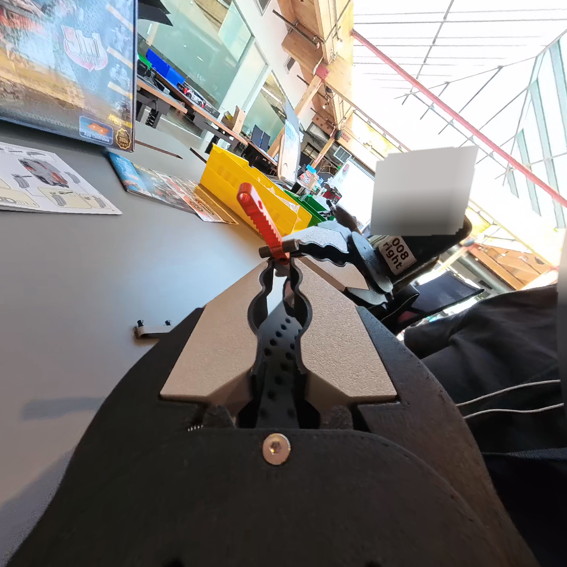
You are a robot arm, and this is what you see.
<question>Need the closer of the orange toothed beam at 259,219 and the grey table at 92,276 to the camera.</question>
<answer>Closer: the orange toothed beam</answer>
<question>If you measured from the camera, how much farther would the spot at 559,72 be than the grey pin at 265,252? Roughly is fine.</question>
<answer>The spot at 559,72 sits 414 cm further back.</answer>
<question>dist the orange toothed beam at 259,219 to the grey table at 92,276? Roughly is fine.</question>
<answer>My estimate is 19 cm.</answer>
